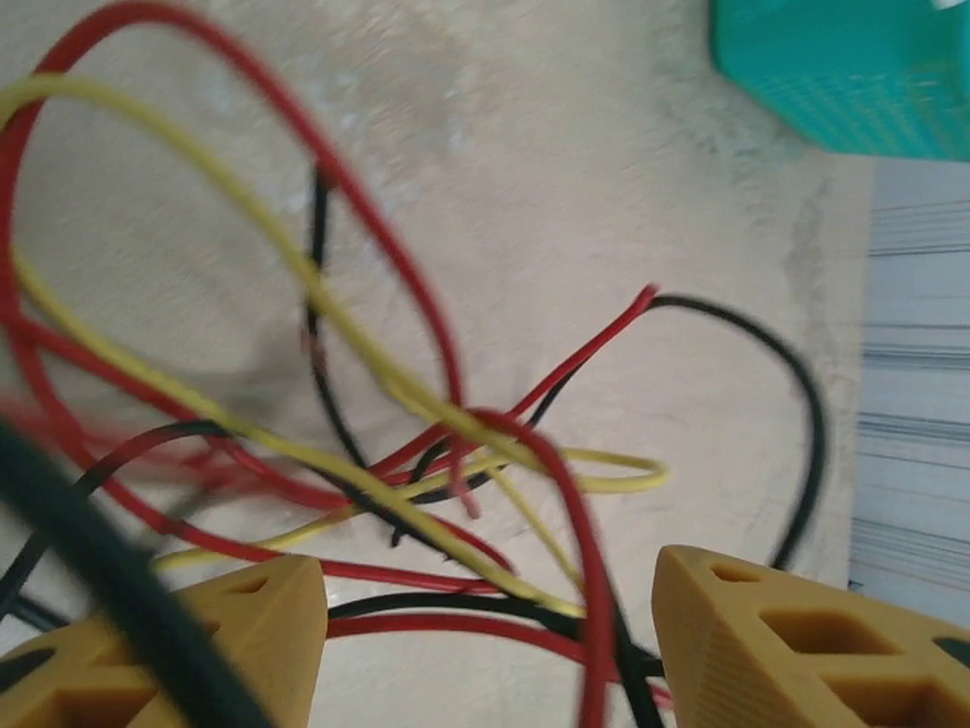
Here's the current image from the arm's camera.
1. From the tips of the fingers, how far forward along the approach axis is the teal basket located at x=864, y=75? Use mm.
209 mm
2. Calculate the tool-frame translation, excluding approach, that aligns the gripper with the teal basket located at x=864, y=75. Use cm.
right by 16.2 cm; up by 7.2 cm
